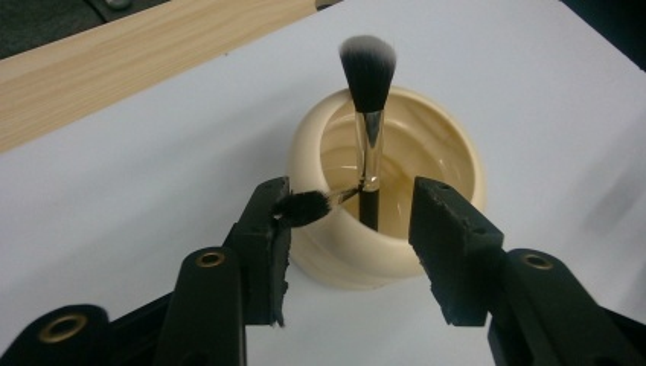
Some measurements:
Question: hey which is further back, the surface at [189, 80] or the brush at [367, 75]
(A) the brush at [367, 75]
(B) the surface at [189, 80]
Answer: B

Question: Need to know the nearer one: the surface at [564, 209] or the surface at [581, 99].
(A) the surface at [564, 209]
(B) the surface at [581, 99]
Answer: A

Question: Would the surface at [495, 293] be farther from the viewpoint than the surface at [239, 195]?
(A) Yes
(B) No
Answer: B

